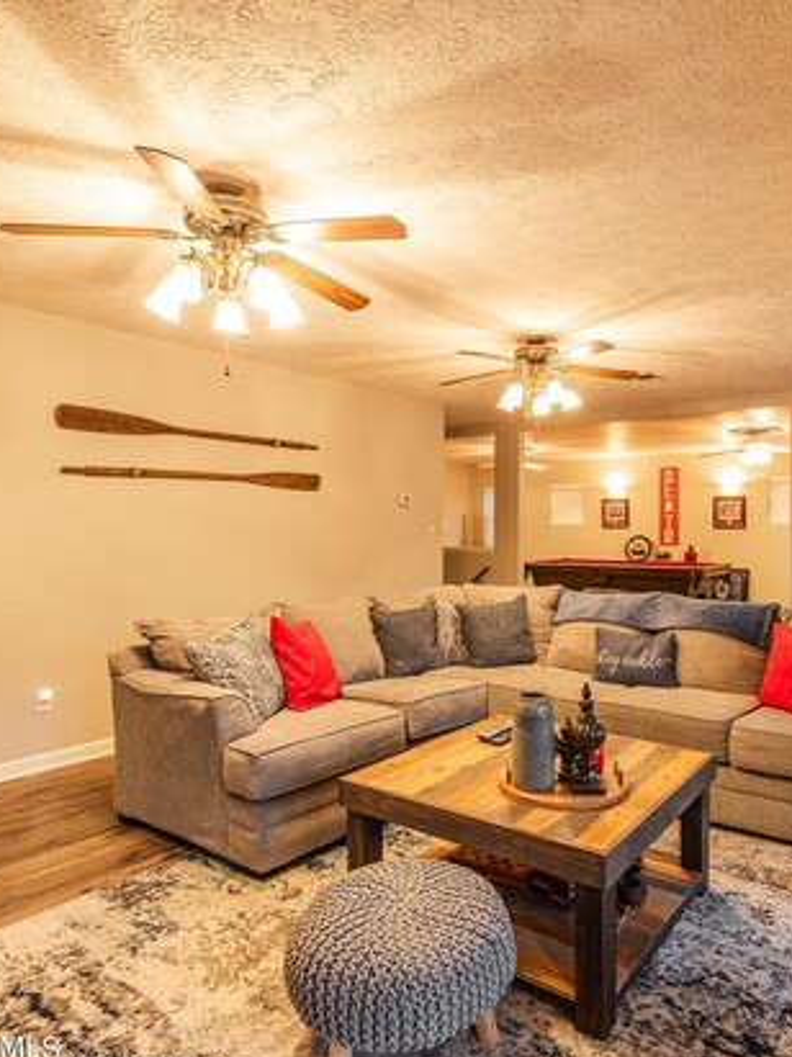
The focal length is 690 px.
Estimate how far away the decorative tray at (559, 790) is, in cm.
206.2
